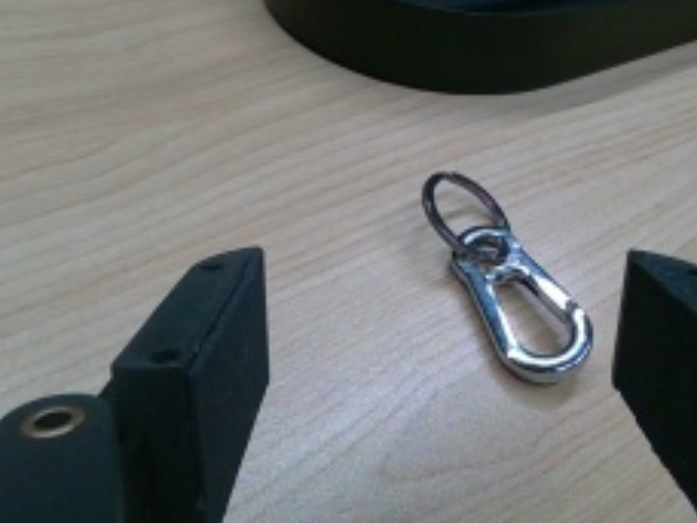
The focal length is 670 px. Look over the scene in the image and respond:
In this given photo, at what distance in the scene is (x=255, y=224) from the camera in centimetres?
18.6

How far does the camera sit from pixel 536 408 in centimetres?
15.3

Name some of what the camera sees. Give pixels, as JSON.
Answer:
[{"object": "keyring clip", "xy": [512, 298]}]

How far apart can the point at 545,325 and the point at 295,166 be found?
8.8 centimetres

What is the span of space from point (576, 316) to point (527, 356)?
0.017 metres

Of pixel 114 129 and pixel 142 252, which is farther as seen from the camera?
pixel 114 129

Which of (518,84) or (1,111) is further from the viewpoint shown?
(518,84)

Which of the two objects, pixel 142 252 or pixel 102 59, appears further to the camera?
pixel 102 59

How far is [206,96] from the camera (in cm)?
22.3

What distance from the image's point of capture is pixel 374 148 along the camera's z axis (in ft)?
0.697

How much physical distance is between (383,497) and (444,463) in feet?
0.051

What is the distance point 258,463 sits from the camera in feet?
0.458

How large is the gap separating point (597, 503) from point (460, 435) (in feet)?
0.105

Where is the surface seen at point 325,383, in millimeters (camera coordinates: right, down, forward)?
(-5, 28, 154)

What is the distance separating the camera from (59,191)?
18.9 centimetres

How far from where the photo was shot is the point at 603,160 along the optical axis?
218mm

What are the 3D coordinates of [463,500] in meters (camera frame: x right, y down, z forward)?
(0.024, 0.050, 0.137)

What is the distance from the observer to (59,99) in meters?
0.216
